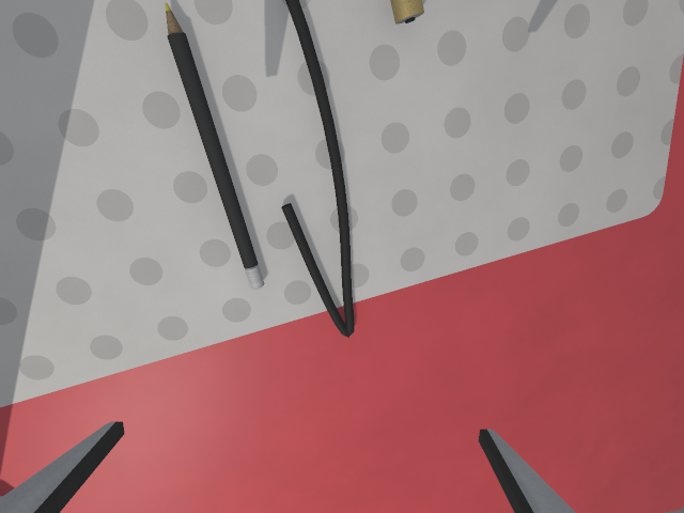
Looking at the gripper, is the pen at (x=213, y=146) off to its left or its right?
Left.

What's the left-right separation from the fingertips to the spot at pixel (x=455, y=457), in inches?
4.3 inches right.

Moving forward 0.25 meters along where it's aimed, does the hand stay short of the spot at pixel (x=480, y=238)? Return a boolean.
false

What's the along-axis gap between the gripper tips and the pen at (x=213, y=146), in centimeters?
About 9.1 centimeters.

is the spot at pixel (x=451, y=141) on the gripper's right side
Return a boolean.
true

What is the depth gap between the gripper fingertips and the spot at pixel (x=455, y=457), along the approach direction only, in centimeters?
16.4 centimeters in the pointing direction.

